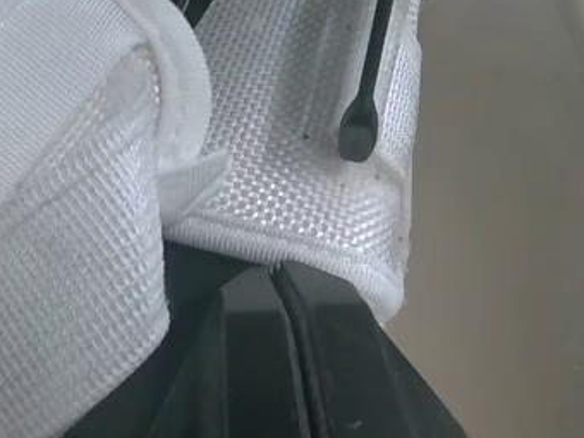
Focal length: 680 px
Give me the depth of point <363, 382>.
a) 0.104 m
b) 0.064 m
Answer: b
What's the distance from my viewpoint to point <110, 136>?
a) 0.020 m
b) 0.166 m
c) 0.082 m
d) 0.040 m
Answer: c
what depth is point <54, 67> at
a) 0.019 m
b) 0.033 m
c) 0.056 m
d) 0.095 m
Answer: d
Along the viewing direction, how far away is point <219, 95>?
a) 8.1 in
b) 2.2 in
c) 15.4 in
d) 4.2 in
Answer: d
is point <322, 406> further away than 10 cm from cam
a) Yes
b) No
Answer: b
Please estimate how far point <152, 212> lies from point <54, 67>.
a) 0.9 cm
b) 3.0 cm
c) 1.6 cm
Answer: b
